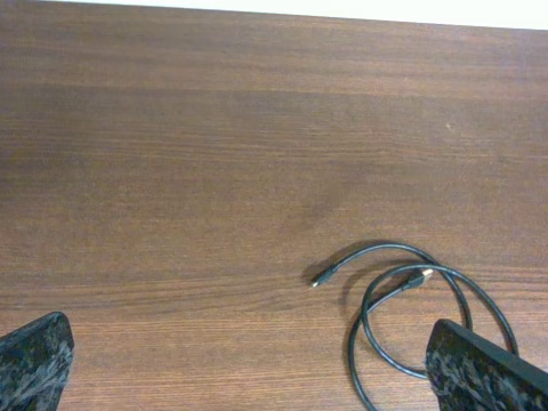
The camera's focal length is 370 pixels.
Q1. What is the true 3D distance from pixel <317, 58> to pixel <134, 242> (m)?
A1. Measured point to point, pixel <317, 58> and pixel <134, 242> are 0.35 meters apart.

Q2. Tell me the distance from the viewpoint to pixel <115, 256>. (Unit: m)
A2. The camera depth at pixel <115, 256> is 0.37 meters.

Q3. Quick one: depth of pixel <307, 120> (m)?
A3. Relative to the camera, pixel <307, 120> sits at a depth of 0.47 meters.

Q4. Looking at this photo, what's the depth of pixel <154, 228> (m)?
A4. Pixel <154, 228> lies at roughly 0.38 meters from the camera.

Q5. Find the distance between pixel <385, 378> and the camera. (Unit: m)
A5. In camera coordinates, pixel <385, 378> has a depth of 0.36 meters.

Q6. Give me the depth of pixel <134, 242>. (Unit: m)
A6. Looking through the camera, pixel <134, 242> is about 0.37 meters away.

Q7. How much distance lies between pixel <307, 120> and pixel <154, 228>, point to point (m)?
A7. From pixel <307, 120> to pixel <154, 228> it is 0.23 meters.

